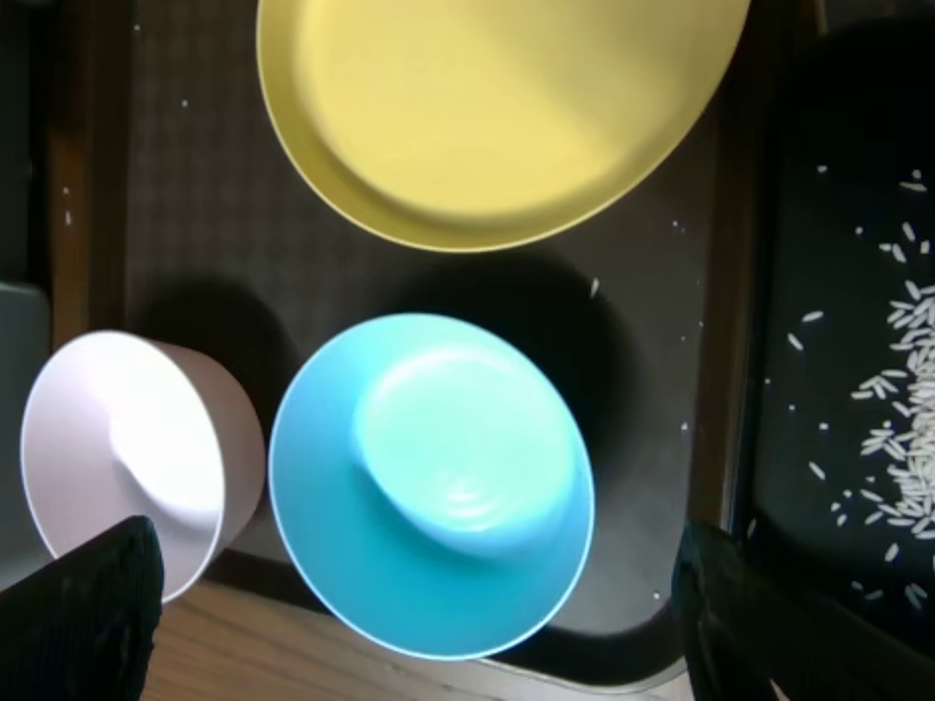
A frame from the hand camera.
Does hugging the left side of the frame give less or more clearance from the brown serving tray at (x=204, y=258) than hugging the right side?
Less

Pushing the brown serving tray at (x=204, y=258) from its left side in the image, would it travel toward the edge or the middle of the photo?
The middle

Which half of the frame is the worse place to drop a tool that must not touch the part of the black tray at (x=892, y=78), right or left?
Right

